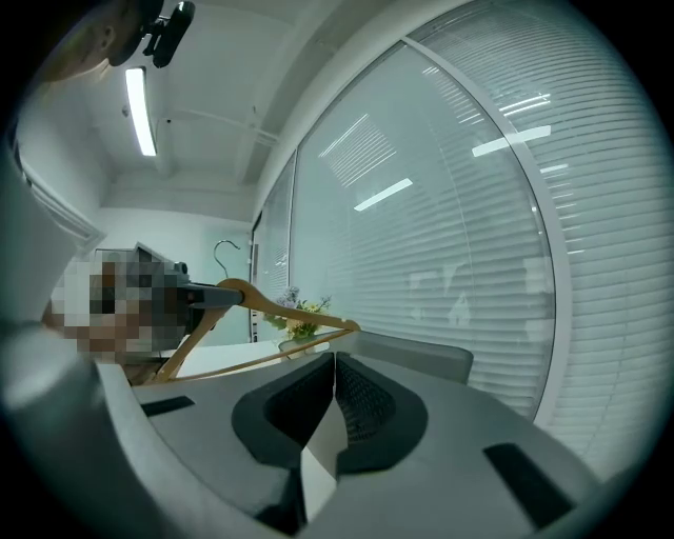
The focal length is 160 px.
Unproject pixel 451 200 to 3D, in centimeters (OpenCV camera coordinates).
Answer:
(26.4, -16.0, 30.8)

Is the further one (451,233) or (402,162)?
(402,162)

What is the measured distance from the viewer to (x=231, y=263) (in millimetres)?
2453

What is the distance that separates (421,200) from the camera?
14.47 inches

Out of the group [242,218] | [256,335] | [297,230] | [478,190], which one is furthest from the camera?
[242,218]

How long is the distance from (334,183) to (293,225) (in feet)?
1.471

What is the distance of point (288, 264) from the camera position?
1.005m

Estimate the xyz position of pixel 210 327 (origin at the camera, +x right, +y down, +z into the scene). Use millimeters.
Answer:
(-198, 91, 200)

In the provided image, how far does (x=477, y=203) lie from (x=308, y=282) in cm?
72.8

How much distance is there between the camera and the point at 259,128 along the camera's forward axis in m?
1.522

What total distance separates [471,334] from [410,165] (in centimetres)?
46.0

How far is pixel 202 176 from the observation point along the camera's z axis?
2401 mm

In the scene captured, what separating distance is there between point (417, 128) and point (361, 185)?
0.269 meters

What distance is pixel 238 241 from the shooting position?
8.427ft

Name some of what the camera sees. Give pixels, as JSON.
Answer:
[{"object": "hanger", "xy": [277, 307]}]

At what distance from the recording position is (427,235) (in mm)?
356

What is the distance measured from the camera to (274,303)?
0.251 meters

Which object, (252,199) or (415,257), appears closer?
(415,257)
